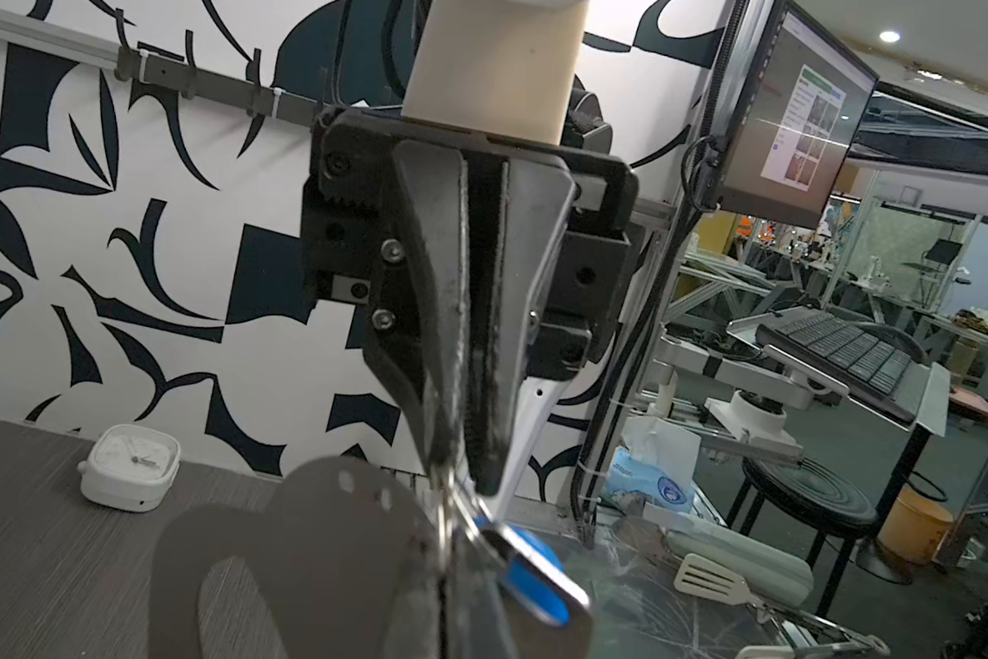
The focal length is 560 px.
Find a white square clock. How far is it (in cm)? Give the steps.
Position in the image: (129, 467)
Opposite edges: (86, 456), (173, 480)
Apparent size = sqrt((173 - 86)**2 + (480 - 456)**2) = 90 px
True size ~ 9.6 cm
Distance = focal length * true size / apparent size = 560 * 9.6 / 90 = 59.7 cm
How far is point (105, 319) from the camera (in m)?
0.749
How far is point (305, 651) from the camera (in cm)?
10.2
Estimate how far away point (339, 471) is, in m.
0.107
